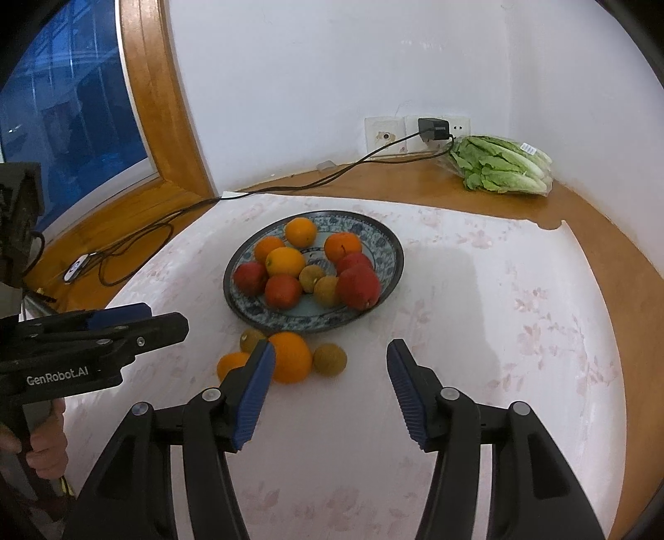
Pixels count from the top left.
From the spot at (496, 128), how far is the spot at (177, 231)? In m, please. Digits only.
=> 0.766
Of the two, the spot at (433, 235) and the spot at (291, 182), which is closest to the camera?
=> spot at (433, 235)
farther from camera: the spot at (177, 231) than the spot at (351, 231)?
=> Yes.
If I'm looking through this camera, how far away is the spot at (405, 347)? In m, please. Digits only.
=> 0.105
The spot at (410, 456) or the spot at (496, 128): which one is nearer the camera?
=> spot at (410, 456)
